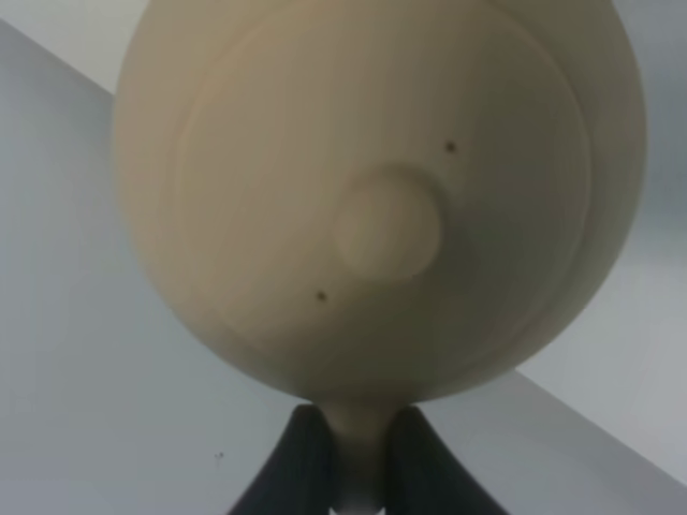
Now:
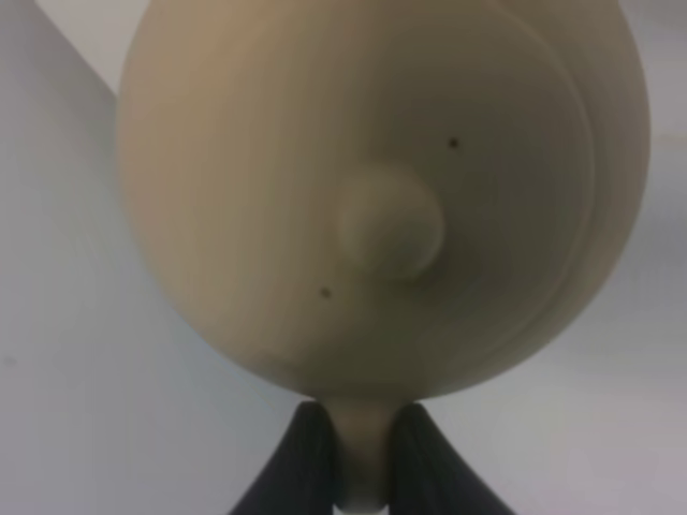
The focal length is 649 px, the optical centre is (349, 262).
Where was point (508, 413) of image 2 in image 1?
out of view
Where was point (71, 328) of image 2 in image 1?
[252, 392]
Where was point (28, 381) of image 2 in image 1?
[228, 448]
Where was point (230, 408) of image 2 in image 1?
hidden
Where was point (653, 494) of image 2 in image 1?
out of view
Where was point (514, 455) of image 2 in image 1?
out of view
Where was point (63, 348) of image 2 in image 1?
[250, 411]
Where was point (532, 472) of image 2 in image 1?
out of view
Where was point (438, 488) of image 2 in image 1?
on the gripper
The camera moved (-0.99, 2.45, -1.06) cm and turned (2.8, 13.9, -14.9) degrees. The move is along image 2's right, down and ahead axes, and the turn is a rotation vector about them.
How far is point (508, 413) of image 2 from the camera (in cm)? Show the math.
Same point in image 1: out of view, so can't triangulate
Depth ≈ 27.8 cm
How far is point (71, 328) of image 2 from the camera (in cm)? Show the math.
Same point in image 1: (252, 392)
Lens distortion: small
Corrected for the turn = (252, 392) rotated by (-2.8, -13.9, 14.9) degrees = (43, 383)
Disparity in y = 383 − 328 = 55 px
Pixels from centre = 383 − 262 = 121 px
Depth = (focal length × move down − pixels from centre × move ahead) / disparity = (649 × 2.45 − 121 × (-1.06)) / 55 = (1590.05 − (-128.26)) / 55 = 1718.31 / 55 = 31.2 cm
